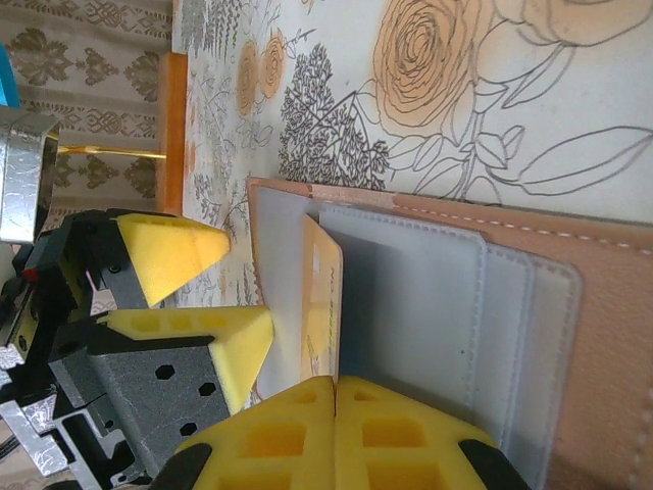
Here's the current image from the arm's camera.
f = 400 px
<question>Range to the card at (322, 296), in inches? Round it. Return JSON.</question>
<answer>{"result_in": 4}</answer>
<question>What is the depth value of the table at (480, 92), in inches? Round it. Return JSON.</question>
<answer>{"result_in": 3}</answer>
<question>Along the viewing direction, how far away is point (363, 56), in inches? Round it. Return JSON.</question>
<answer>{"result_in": 4}</answer>
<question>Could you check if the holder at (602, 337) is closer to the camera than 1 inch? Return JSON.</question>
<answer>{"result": false}</answer>
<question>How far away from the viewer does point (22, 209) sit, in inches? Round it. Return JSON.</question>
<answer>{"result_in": 5}</answer>
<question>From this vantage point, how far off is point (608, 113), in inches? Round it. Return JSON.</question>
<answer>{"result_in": 2}</answer>
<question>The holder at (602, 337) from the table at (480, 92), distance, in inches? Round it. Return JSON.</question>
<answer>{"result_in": 2}</answer>
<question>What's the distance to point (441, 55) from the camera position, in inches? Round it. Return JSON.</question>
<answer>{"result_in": 3}</answer>
